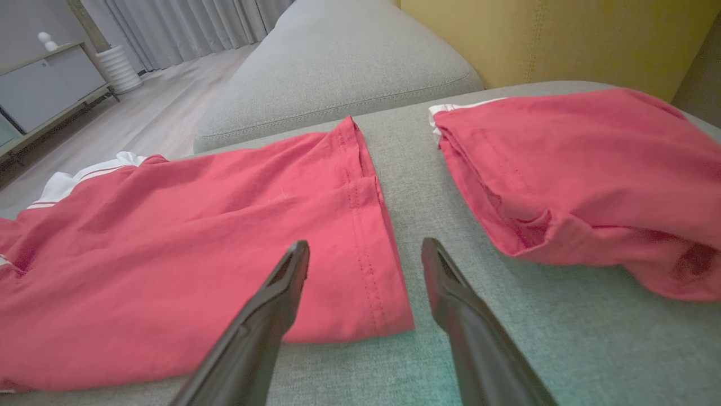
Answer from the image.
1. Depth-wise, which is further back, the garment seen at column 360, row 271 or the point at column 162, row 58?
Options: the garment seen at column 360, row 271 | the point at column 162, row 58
the point at column 162, row 58
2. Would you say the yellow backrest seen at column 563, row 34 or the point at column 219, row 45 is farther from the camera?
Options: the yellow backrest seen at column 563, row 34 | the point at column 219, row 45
the point at column 219, row 45
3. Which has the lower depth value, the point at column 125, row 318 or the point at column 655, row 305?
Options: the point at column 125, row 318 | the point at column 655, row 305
the point at column 655, row 305
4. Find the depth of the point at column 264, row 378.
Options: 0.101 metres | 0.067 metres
0.067 metres
